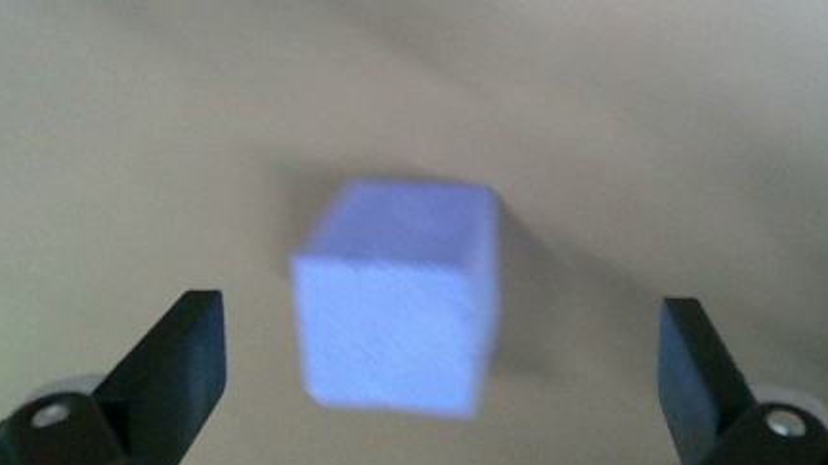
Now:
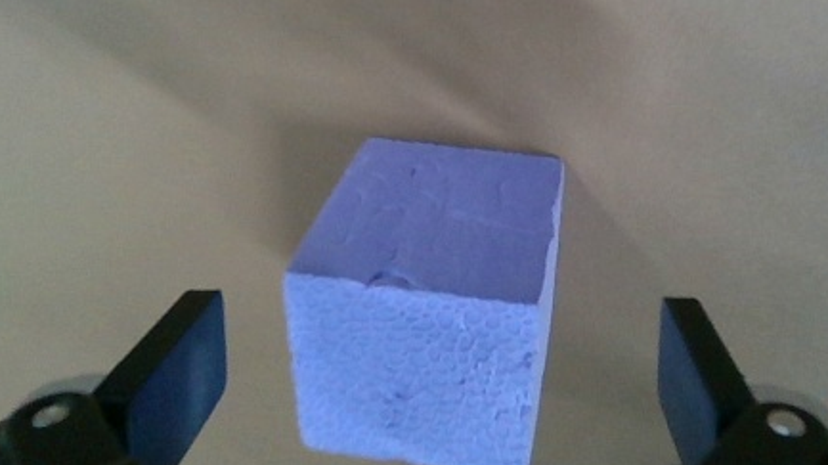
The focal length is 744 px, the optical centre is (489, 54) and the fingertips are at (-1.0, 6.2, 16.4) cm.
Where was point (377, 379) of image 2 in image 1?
[364, 341]
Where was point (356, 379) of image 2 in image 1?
[349, 342]
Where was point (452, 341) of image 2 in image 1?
[414, 306]
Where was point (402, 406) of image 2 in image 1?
[383, 361]
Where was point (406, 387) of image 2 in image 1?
[384, 345]
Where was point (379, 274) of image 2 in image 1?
[361, 262]
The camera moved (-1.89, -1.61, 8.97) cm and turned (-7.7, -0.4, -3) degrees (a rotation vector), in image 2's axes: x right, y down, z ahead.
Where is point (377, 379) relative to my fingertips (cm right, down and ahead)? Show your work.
Match in image 1: (364, 341)
Lens distortion: small
With the camera's turn undone = (364, 341) rotated by (7.7, 0.4, 3) degrees = (363, 225)
Disparity in y = 225 - 379 = -154 px
Pixels from centre = 225 - 54 = 171 px
Depth = (focal length · move down - pixels from centre · move ahead) / disparity = (744 · (-1.61) - 171 · 8.97) / (-154) = (-1197.84 - 1533.87) / (-154) = -2731.71 / (-154) = 17.7 cm
Right of the camera = (x - centre x) · depth / focal length = (377 - 489) · 17.7 / 744 = -2.7 cm
Down from the camera = (y - centre y) · depth / focal length = (379 - 54) · 17.7 / 744 = 7.7 cm
From the fingertips = (right, down, depth) - fingertips = (-2.7, 7.7, 17.7) - (-1.0, 6.2, 16.4) = (-1.7, 1.5, 1.3) cm
Is that point where the fingertips would close? maybe
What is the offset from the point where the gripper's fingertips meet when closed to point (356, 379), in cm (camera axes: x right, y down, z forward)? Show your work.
Match in image 1: (349, 342)
Lens distortion: small
With the camera's turn undone = (349, 342) rotated by (7.7, 0.4, 3) degrees = (348, 225)
Disparity in y = 225 - 379 = -154 px
Pixels from centre = 225 - 54 = 171 px
Depth = (focal length · move down - pixels from centre · move ahead) / disparity = (744 · (-1.61) - 171 · 8.97) / (-154) = (-1197.84 - 1533.87) / (-154) = -2731.71 / (-154) = 17.7 cm
Right of the camera = (x - centre x) · depth / focal length = (356 - 489) · 17.7 / 744 = -3.2 cm
Down from the camera = (y - centre y) · depth / focal length = (379 - 54) · 17.7 / 744 = 7.7 cm
From the fingertips = (right, down, depth) - fingertips = (-3.2, 7.7, 17.7) - (-1.0, 6.2, 16.4) = (-2.2, 1.5, 1.3) cm
Is that point where the fingertips would close? maybe
